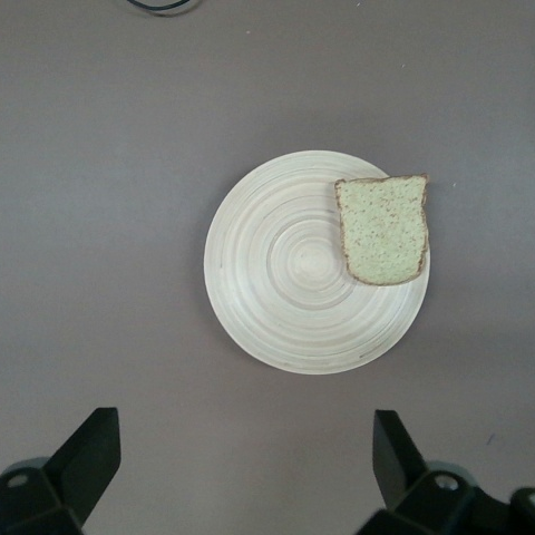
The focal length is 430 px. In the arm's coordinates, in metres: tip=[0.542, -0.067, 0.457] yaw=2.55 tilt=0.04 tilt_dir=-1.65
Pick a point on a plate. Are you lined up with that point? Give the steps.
Plate: at (285, 298)
Where the gripper would land: (272, 300)
Offset right in the image ≈ 0.018 m
Offset up in the image ≈ 0.002 m
Image right, in the arm's axes = (cos(yaw), sin(yaw)) = (cos(2.55), sin(2.55)) = (-0.830, 0.558)
Image up, in the arm's axes = (-sin(yaw), cos(yaw)) = (-0.558, -0.830)
Move = offset right × image right + offset up × image up = 0.018 × (-0.830, 0.558) + 0.002 × (-0.558, -0.830) = (-0.016, 0.008) m
New position = tip + move = (0.542, -0.067) + (-0.016, 0.008) = (0.526, -0.059) m
Distance to move = √((-0.016)² + 0.008²) = 0.018 m
Lined up (within 0.02 m)? 0.018 < 0.02, so yes
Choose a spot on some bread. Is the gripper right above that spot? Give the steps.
Bread: at (385, 229)
Where the gripper would land: (272, 300)
Offset right in the image ≈ 0.149 m
Offset up in the image ≈ 0.096 m
Image right, in the arm's axes = (cos(yaw), sin(yaw)) = (cos(2.55), sin(2.55)) = (-0.830, 0.558)
Image up, in the arm's axes = (-sin(yaw), cos(yaw)) = (-0.558, -0.830)
Move = offset right × image right + offset up × image up = 0.149 × (-0.830, 0.558) + 0.096 × (-0.558, -0.830) = (-0.177, 0.003) m
New position = tip + move = (0.542, -0.067) + (-0.177, 0.003) = (0.365, -0.064) m
Distance to move = √((-0.177)² + 0.003²) = 0.177 m
Lined up (within 0.02 m)? 0.177 ≥ 0.02, so no
